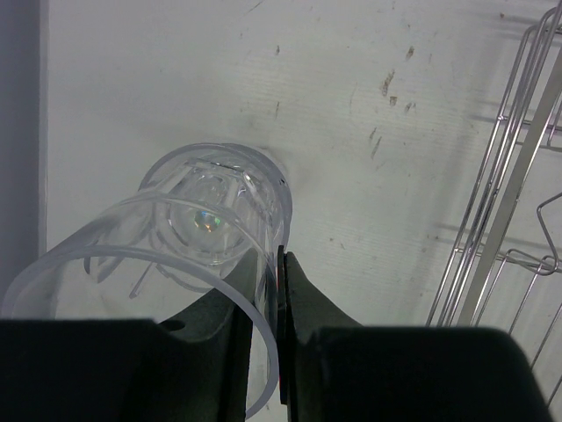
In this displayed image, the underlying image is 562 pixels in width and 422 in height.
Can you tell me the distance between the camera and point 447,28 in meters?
0.265

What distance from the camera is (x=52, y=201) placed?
1.121 feet

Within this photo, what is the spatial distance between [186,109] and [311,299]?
25.6 cm

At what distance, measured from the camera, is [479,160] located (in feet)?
0.945

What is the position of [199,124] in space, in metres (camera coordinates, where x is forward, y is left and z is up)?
(0.305, 0.077, 0.080)

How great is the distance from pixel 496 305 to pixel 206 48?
0.351 meters

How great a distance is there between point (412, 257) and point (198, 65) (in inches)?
10.06

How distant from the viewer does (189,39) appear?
0.287 m

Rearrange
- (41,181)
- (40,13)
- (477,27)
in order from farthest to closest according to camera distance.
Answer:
(41,181) → (40,13) → (477,27)

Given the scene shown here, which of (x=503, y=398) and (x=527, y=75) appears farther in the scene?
(x=527, y=75)

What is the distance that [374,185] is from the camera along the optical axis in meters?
0.303

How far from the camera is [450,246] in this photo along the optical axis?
1.019 ft

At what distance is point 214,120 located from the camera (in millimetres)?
303

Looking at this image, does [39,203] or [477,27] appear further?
[39,203]

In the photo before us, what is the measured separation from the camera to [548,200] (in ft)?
0.953

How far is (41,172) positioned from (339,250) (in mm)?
303

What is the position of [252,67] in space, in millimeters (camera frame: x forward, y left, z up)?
(287, 29, 123)

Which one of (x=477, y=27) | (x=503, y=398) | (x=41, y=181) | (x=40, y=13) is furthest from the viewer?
(x=41, y=181)

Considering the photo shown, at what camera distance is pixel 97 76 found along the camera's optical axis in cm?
30.3

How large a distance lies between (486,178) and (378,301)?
0.147m

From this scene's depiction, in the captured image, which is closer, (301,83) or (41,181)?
(301,83)

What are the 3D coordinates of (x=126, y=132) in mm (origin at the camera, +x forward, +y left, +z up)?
(314, 148, 75)
